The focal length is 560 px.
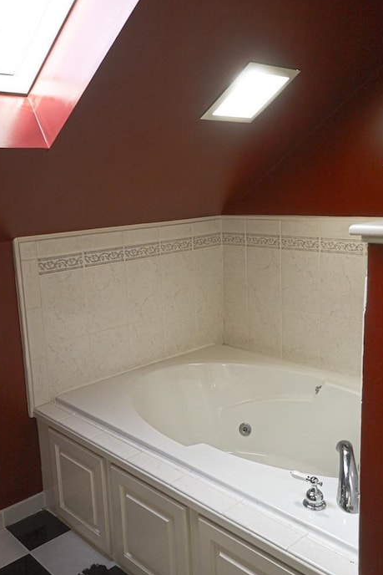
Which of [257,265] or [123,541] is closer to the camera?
[123,541]

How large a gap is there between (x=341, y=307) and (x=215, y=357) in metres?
0.77

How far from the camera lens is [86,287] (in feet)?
9.02

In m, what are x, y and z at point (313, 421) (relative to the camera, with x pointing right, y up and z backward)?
(0.60, -0.66, -2.77)

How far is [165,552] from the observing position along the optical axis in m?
2.04

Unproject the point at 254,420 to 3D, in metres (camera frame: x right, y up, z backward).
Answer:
(0.32, -0.69, -2.92)

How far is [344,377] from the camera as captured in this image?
2.80m

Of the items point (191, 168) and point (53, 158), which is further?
point (191, 168)

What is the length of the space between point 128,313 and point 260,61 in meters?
1.43

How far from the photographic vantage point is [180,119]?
2.23 meters

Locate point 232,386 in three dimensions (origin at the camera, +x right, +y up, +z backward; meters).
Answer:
(0.22, -0.53, -3.02)

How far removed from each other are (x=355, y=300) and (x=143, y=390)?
3.72ft

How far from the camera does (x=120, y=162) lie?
2.31m

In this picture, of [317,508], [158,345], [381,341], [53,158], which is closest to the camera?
[381,341]

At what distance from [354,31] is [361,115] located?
46cm

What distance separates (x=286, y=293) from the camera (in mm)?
3011

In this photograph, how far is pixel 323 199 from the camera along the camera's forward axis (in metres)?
2.75

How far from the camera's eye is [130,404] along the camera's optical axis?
2.58 m

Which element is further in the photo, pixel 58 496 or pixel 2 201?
pixel 58 496

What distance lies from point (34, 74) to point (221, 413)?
6.13 ft

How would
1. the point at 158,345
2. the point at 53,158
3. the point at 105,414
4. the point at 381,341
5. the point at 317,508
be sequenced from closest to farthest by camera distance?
the point at 381,341, the point at 317,508, the point at 53,158, the point at 105,414, the point at 158,345

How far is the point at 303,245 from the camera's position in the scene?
2.87 meters

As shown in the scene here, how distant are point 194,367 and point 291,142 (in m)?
1.28
